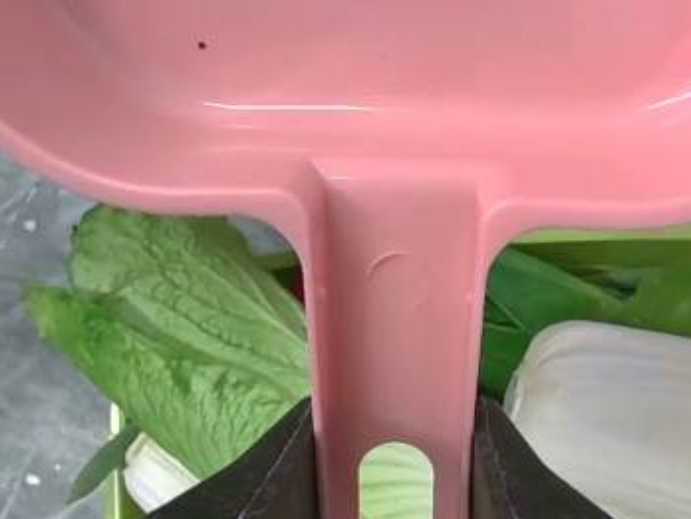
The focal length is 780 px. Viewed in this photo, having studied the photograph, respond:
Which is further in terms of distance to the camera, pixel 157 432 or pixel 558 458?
pixel 157 432

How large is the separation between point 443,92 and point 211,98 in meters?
0.038

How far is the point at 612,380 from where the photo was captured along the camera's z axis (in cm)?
27.5

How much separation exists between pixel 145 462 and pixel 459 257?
255 mm

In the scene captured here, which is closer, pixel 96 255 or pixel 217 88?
pixel 217 88

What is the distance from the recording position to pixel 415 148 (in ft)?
0.405

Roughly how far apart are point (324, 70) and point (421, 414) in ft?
0.190

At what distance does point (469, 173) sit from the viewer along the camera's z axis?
0.375 feet

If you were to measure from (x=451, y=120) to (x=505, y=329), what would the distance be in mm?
204

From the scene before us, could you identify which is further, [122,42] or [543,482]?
[122,42]

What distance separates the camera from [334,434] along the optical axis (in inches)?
5.00

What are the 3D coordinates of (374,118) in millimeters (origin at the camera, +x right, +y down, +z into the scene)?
(5, -23, 130)

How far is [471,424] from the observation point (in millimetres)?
123

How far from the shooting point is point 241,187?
111 mm

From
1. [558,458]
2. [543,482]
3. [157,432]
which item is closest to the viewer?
[543,482]

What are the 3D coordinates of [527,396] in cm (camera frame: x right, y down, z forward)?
(6.8, 5.1, 28.6)

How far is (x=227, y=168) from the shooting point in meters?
0.118

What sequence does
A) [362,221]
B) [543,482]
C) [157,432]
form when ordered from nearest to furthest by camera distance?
[543,482], [362,221], [157,432]

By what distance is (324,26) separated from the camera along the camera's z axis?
12.7 cm

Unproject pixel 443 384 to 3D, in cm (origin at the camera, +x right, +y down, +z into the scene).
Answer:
(1.6, 2.0, 12.3)

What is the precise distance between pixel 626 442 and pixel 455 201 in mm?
188

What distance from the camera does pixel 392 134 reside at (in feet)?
0.419

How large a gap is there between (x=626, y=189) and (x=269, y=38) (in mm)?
61
